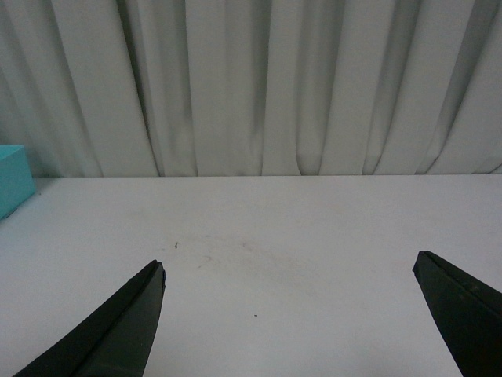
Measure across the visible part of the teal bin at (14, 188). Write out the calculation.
Physical span ≈ 11.5 cm
Edge pixels: (17, 145), (17, 206)
Span in the image = 206 - 145 = 61 px
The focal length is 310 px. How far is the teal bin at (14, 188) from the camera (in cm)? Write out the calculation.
Distance from the camera = focal length × physical span / span in the image = 310 × 11.5 / 61 = 58.4 cm
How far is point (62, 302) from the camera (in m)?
0.41
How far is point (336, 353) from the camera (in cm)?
34.6
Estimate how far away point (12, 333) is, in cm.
37.4
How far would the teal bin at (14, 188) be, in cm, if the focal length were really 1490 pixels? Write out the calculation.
Distance from the camera = focal length × physical span / span in the image = 1490 × 11.5 / 61 = 280.9 cm
